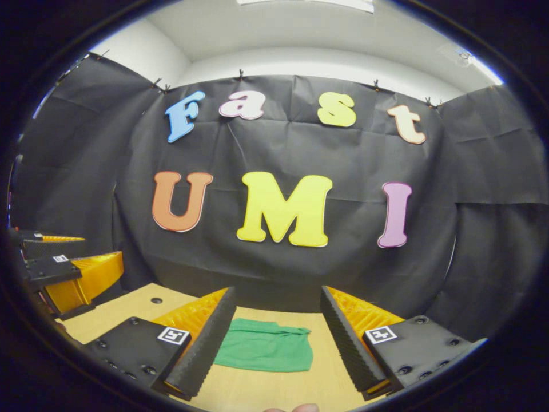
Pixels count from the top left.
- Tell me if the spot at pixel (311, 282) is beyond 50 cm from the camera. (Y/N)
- Y
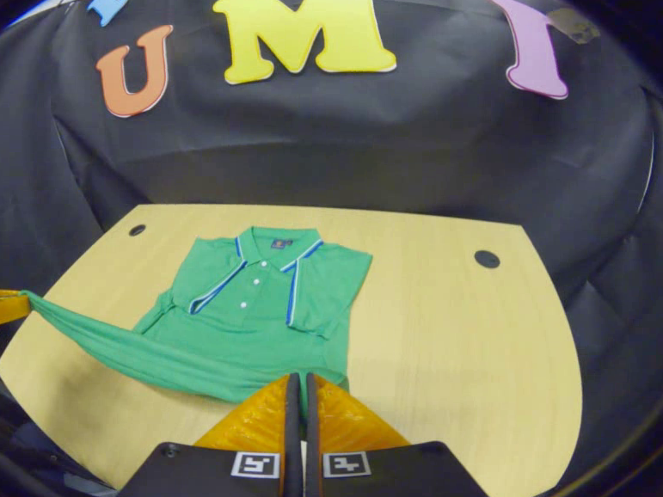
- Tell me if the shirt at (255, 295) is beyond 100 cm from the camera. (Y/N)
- N
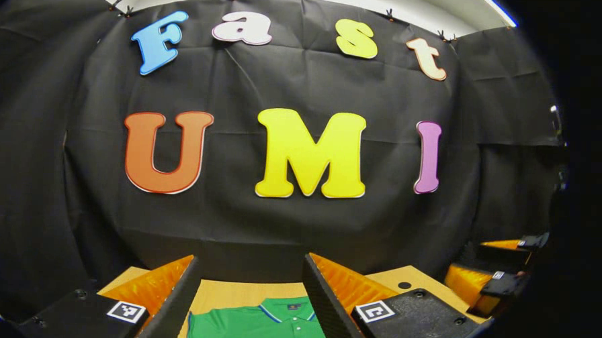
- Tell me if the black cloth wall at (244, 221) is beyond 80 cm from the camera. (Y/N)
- N
